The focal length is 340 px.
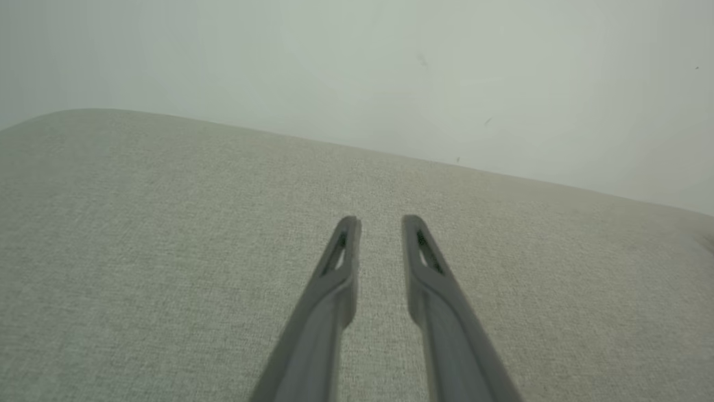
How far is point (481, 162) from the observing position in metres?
0.73

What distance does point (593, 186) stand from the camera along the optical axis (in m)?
0.77

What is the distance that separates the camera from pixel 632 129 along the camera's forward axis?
0.69 m

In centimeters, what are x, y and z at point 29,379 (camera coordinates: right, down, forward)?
(-14.8, 8.0, 15.4)

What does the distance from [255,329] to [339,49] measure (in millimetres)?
524

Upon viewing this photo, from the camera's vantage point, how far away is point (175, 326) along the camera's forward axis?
186 millimetres

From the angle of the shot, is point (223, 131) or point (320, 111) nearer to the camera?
point (223, 131)

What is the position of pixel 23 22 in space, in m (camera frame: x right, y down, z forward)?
(-0.587, -0.311, 0.559)

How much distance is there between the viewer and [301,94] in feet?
2.09

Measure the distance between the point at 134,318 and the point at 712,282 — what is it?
1.584 ft

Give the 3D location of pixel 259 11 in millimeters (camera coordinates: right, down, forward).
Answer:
(-167, -321, 553)

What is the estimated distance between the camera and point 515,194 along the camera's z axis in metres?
0.38

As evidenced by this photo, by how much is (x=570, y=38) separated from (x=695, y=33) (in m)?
0.25

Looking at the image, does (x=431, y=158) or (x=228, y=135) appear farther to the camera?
(x=431, y=158)

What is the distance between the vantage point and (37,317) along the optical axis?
0.580ft

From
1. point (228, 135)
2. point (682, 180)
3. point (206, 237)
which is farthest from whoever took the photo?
point (682, 180)

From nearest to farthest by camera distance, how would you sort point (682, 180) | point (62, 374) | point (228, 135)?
point (62, 374), point (228, 135), point (682, 180)

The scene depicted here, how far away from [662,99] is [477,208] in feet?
2.08

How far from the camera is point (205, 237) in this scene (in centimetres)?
23.9

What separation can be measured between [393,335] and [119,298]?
15.5cm

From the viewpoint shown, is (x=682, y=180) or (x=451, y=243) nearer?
(x=451, y=243)

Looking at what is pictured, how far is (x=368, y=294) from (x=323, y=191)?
0.394ft

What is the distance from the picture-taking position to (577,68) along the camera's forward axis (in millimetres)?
611
